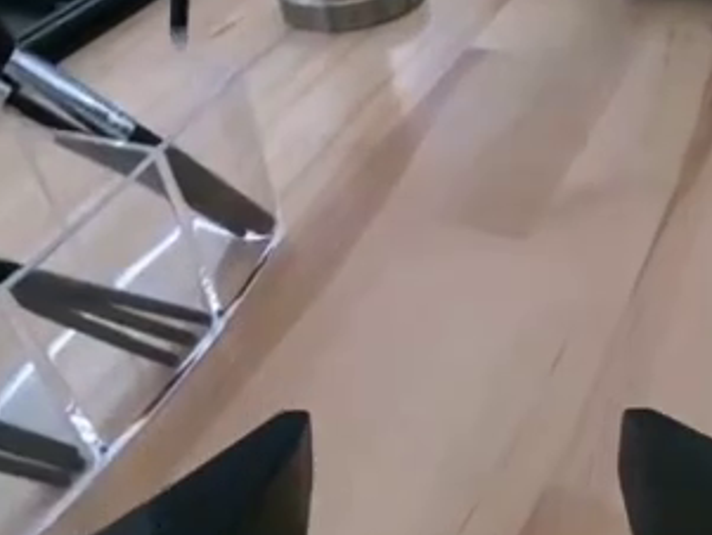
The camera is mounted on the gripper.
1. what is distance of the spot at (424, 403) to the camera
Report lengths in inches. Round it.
10 inches
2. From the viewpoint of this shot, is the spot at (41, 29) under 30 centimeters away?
No
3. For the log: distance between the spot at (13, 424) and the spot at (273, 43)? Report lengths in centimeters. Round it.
31 centimeters
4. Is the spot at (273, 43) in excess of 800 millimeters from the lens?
No
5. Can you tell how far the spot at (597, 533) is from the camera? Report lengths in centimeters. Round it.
21 centimeters
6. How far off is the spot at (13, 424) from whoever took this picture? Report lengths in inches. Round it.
9 inches
